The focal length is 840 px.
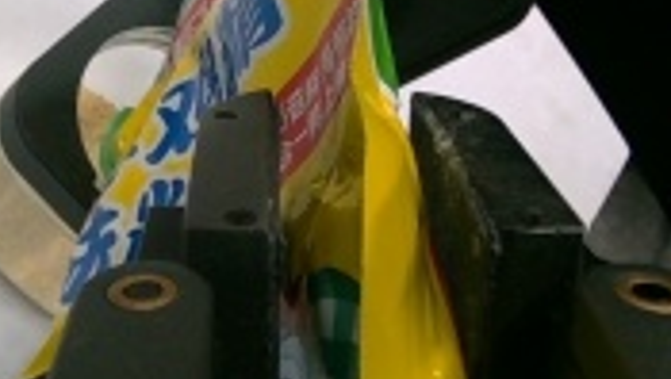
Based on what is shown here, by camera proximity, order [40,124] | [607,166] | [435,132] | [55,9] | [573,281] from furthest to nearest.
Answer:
[607,166] → [55,9] → [40,124] → [435,132] → [573,281]

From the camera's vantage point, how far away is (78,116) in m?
0.205

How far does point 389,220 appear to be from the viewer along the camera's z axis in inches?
3.59

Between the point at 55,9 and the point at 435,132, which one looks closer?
the point at 435,132

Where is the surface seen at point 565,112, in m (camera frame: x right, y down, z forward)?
(0.130, -0.044, 0.487)

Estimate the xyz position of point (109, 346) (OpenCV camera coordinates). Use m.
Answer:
(-0.018, 0.013, 0.066)

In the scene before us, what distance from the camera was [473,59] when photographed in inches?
17.54

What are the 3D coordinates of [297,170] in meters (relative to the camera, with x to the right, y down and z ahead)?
(-0.005, -0.003, 0.114)

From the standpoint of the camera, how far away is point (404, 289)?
3.48 inches

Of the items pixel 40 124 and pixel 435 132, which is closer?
pixel 435 132

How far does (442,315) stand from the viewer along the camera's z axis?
0.298ft

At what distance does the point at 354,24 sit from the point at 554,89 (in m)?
0.402

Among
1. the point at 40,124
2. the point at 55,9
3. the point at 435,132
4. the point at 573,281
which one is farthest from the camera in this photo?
the point at 55,9

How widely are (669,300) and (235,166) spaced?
44 mm

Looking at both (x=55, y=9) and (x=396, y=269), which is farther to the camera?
(x=55, y=9)

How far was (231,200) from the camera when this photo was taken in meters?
0.084

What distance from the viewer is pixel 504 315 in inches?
3.26

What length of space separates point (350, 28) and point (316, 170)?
1.9cm

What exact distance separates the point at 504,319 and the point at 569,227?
0.011 m

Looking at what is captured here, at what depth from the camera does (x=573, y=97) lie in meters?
0.497

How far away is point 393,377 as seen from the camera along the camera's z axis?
0.276 feet
